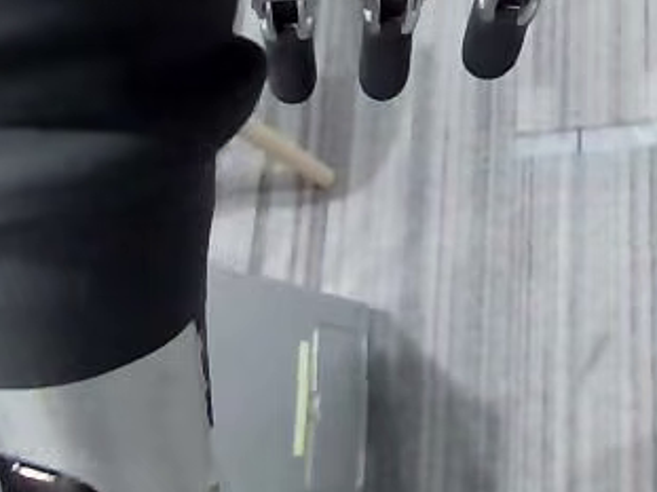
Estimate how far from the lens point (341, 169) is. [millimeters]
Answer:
That's 755mm.
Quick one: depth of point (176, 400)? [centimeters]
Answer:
7.0cm from the camera.
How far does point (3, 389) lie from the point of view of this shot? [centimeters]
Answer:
Approximately 6.1cm.
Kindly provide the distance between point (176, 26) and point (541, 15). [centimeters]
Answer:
70.0cm or so.
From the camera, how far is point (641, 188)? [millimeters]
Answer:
589mm, roughly.
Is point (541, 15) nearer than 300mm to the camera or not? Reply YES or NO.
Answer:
NO.
